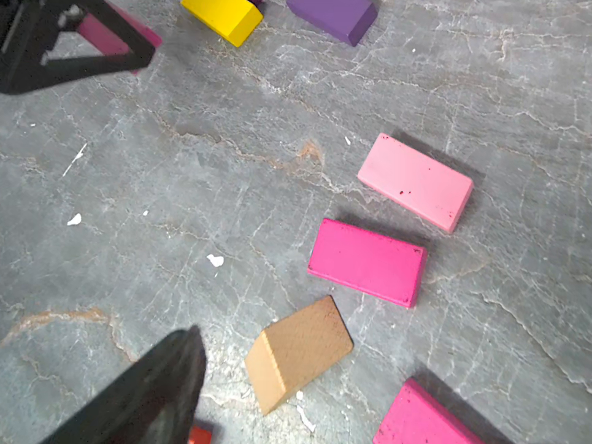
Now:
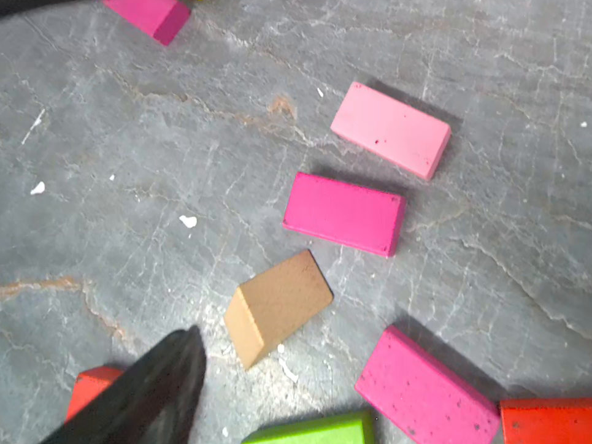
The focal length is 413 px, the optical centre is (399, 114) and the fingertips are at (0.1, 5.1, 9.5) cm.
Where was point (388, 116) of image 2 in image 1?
[413, 167]
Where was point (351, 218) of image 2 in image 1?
[373, 267]
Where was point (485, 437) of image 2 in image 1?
out of view
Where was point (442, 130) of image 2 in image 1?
[464, 184]
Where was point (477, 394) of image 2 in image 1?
out of view
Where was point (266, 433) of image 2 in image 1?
out of view
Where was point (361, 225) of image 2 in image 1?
[383, 274]
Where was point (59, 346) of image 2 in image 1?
[83, 378]
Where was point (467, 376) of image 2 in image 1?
[485, 436]
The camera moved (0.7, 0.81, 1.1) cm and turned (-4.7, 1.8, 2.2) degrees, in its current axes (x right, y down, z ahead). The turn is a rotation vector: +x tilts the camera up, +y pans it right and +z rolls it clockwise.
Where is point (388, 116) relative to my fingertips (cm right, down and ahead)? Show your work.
Same point in image 1: (413, 167)
Lens distortion: small, but non-square pixels can throw off triangulation
Depth by eye ≈ 22.3 cm
Right of the camera = (x − centre x) × depth / focal length = (388 − 399) × 22.3 / 413 = -0.6 cm
Down from the camera = (y − centre y) × depth / focal length = (116 − 114) × 22.3 / 413 = 0.1 cm
From the fingertips = (right, down, depth) − fingertips = (-0.6, 0.1, 22.3) − (0.1, 5.1, 9.5) = (-0.7, -5.0, 12.8) cm
Between the fingers? no
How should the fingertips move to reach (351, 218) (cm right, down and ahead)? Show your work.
Same point in image 1: (373, 267)
Lens distortion: small
Corrected for the turn = (373, 267) rotated by (4.7, -1.8, -2.2) degrees = (366, 231)
Shift in x = 366 − 351 = 15 px
Pixels from centre = 366 − 399 = -33 px
Depth = (focal length × move right − pixels from centre × move ahead) / shift = (413 × 0.7 − (-33) × 1.1) / 15 = (289.1 − (-36.3)) / 15 = 325.4 / 15 = 21.7 cm
Right of the camera ≈ -2.5 cm
Down from the camera ≈ 5.1 cm
From the fingertips = (right, down, depth) − fingertips = (-2.5, 5.1, 21.7) − (0.1, 5.1, 9.5) = (-2.6, 0.0, 12.2) cm
Between the fingers? no
